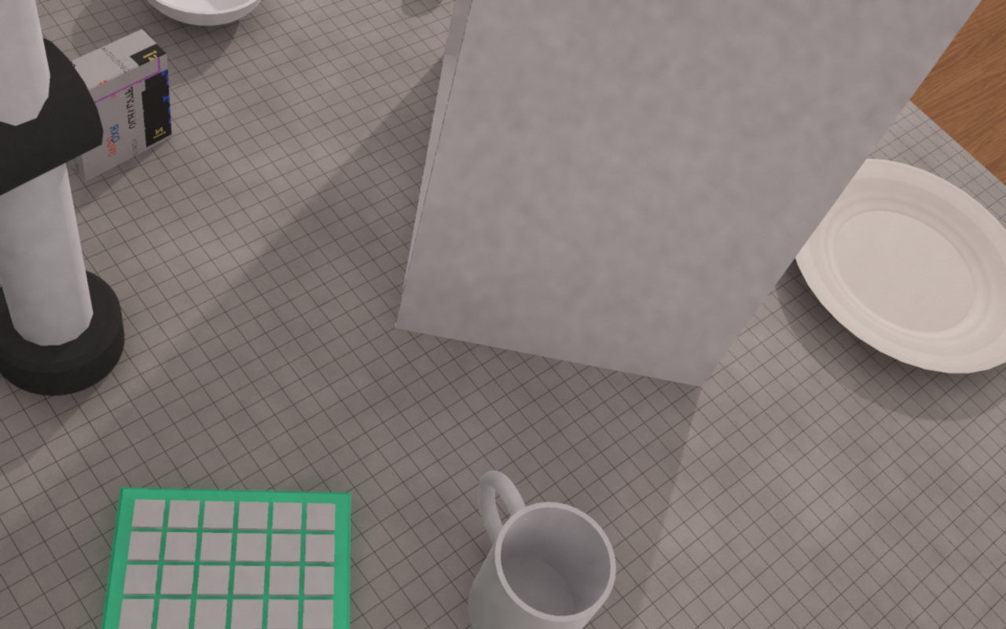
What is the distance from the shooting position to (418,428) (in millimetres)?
689

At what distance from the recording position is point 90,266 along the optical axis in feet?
2.309

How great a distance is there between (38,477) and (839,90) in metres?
0.483

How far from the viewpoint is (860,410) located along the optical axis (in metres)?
0.770

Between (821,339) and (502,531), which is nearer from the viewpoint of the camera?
(502,531)

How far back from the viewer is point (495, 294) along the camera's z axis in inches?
26.97

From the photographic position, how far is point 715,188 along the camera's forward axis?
58.7 cm

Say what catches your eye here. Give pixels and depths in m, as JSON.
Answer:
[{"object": "plate", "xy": [912, 269], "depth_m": 0.852}]

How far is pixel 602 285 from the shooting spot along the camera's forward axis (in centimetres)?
66.7

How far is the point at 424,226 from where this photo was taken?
636 mm

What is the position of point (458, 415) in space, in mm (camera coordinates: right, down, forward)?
(-29, 65, 700)

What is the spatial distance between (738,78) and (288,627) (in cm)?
37.0

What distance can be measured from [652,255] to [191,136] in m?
0.355

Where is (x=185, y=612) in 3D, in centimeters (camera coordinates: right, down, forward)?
(-16.9, 15.9, 58.0)

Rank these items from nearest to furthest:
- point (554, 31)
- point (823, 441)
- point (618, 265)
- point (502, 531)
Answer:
1. point (554, 31)
2. point (502, 531)
3. point (618, 265)
4. point (823, 441)

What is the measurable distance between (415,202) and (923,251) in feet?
1.338

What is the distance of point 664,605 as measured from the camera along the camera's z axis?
65.7cm
